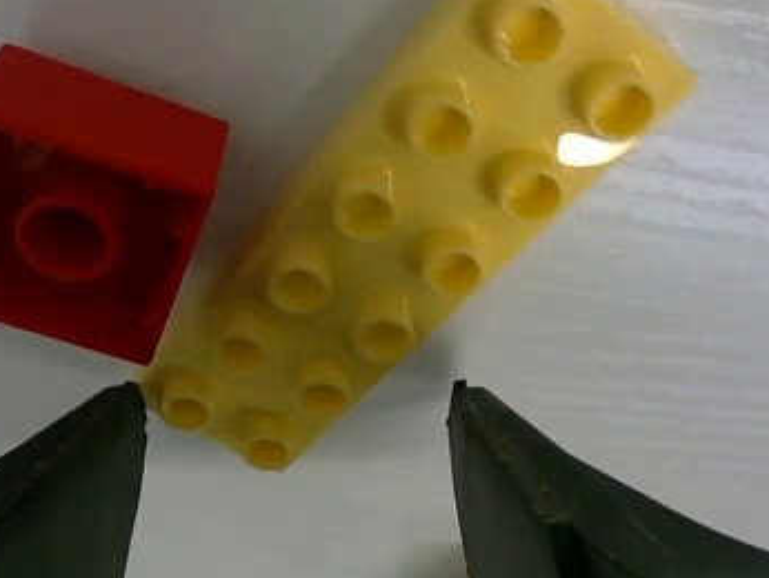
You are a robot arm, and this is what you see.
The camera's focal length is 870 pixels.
> For this image, determine the depth of the upturned red brick.
0.118 m.
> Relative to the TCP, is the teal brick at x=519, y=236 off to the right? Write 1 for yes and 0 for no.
No teal brick visible.
> Is a yellow brick in the frame? Write 1 for yes and 0 for no.
1
